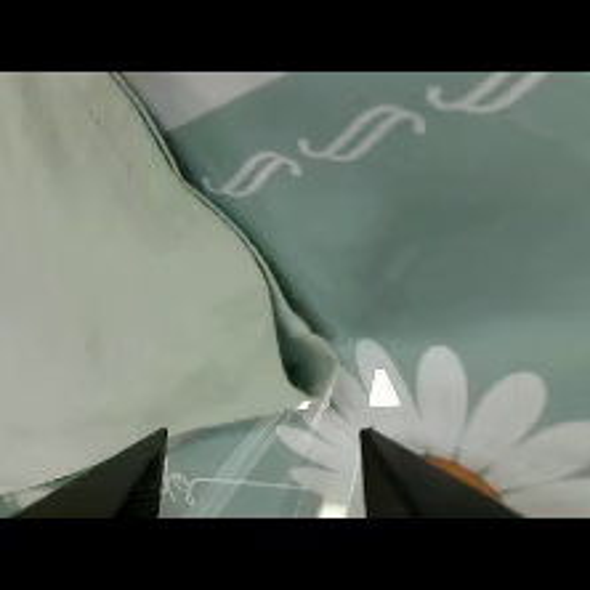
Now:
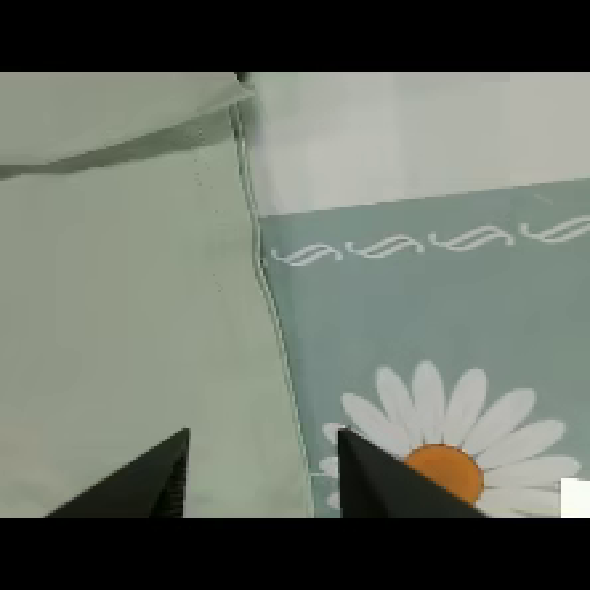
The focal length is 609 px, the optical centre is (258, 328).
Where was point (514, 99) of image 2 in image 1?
out of view
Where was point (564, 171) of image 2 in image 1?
out of view
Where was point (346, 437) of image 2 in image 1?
on the gripper
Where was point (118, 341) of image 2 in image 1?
[62, 336]
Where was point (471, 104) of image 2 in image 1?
out of view
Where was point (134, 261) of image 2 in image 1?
[35, 247]
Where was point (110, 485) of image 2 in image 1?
on the gripper
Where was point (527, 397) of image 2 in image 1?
[546, 384]
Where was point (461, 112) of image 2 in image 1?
out of view
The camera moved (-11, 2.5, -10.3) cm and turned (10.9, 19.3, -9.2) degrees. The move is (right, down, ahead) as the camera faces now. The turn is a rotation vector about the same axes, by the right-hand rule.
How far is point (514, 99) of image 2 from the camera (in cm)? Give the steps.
Match in image 1: out of view, so can't triangulate
Depth: about 24.5 cm
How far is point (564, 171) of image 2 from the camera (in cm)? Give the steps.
Match in image 1: out of view, so can't triangulate
Depth: about 24.9 cm
